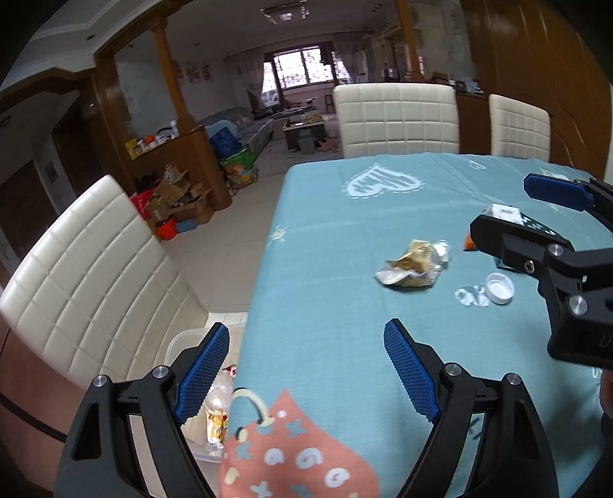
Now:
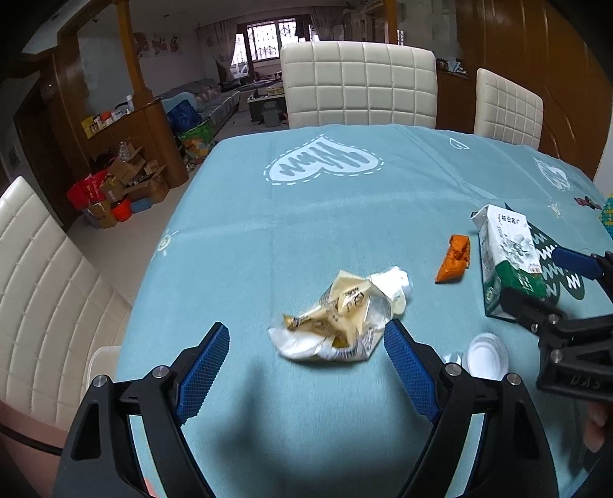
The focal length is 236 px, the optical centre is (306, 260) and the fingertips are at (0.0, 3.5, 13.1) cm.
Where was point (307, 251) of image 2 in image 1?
[387, 236]
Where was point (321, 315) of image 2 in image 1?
[407, 256]
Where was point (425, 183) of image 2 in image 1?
[455, 196]
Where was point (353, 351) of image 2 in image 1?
[425, 276]
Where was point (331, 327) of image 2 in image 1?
[413, 262]
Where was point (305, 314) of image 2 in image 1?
[398, 259]
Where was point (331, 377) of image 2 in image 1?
[413, 296]
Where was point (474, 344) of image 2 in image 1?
[489, 280]
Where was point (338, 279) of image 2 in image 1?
[412, 243]
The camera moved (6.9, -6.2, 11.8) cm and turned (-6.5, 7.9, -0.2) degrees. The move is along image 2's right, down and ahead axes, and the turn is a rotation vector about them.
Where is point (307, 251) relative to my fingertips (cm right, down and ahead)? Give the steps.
In image 1: (387, 236)
Lens distortion: too large to triangulate
Depth ≈ 20.7 cm
Right of the camera = (x − centre x) × depth / focal length = (307 − 306) × 20.7 / 236 = 0.1 cm
Down from the camera = (y − centre y) × depth / focal length = (251 − 260) × 20.7 / 236 = -0.8 cm
Offset = (right, down, depth) − fingertips = (0.1, -0.8, 20.7) − (0.0, 3.5, 13.1) = (0.1, -4.3, 7.6) cm
Would closing now pinch that exact spot? no
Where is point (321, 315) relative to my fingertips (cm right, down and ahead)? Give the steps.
In image 1: (407, 256)
Lens distortion: small
Corrected for the turn = (407, 256) rotated by (6.5, -7.9, 0.2) degrees = (371, 230)
Parallax in y = 230 − 315 = -85 px
Pixels from centre = 230 − 260 = -30 px
Depth = (focal length × move down − pixels from centre × move ahead) / parallax = (236 × (-6.2) − (-30) × 11.8) / (-85) = (-1463.2 − (-354)) / (-85) = -1109.2 / (-85) = 13.0 cm
Right of the camera = (x − centre x) × depth / focal length = (321 − 306) × 13.0 / 236 = 0.8 cm
Down from the camera = (y − centre y) × depth / focal length = (315 − 260) × 13.0 / 236 = 3.0 cm
Offset = (right, down, depth) − fingertips = (0.8, 3.0, 13.0) − (0.0, 3.5, 13.1) = (0.8, -0.5, -0.1) cm
Would closing now pinch that exact spot? yes
